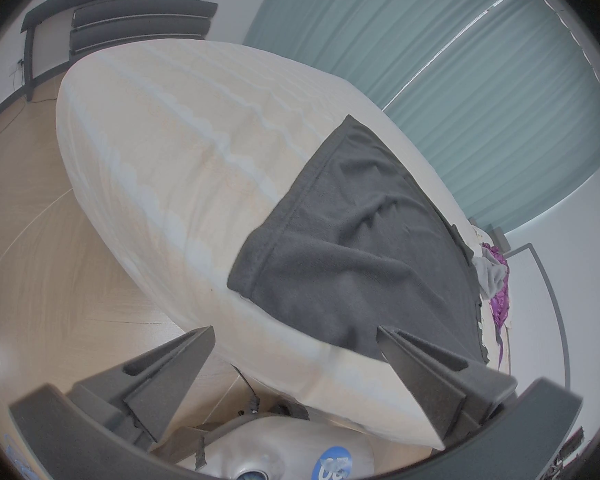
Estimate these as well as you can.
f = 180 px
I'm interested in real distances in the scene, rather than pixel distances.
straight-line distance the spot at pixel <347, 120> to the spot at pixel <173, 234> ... 36 cm
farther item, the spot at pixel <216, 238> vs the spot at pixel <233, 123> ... the spot at pixel <233, 123>
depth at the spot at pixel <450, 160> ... 119 cm
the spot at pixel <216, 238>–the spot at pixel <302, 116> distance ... 23 cm
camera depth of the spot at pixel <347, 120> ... 31 cm
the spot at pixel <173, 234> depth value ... 10 cm
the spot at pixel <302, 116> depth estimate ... 23 cm
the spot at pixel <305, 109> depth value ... 25 cm
